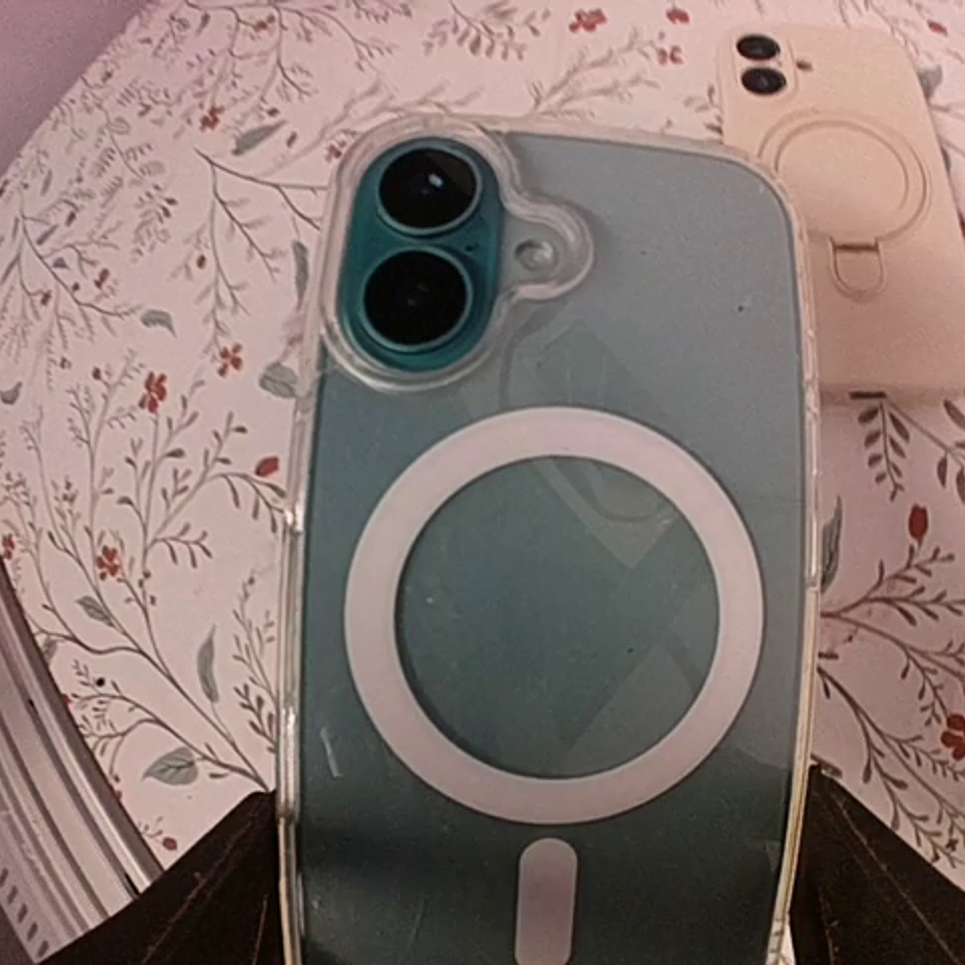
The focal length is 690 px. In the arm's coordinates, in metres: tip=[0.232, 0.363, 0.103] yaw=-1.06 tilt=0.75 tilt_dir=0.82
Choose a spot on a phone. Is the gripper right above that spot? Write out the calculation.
Phone: pixel (549, 612)
Going straight down, the gripper lands at: (541, 829)
Gap right in the picture: about 0.006 m
Gap up in the picture: about 0.032 m
Picture right, in the arm's axes = (cos(yaw), sin(yaw)) = (cos(-1.06), sin(-1.06)) = (0.489, -0.872)
Picture up, in the arm's axes = (-sin(yaw), cos(yaw)) = (0.872, 0.489)
Move = gap right * picture right + gap up * picture up = 0.006 * (0.489, -0.872) + 0.032 * (0.872, 0.489) = (0.031, 0.010) m
New position = tip + move = (0.232, 0.363) + (0.031, 0.010) = (0.263, 0.373) m
Distance to move = sqrt(0.031^2 + 0.010^2) = 0.033 m
Lined up (within 0.02 m)? 0.033 >= 0.02, so no
